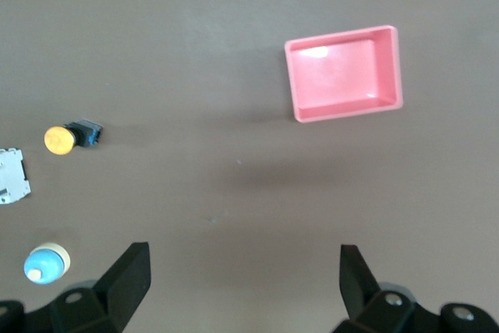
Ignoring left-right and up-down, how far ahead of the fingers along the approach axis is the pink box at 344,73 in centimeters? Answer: 34.8 centimeters
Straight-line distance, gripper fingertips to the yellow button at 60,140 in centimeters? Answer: 39.3 centimeters
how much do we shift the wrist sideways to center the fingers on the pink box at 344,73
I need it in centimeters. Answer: right by 13.0 centimeters
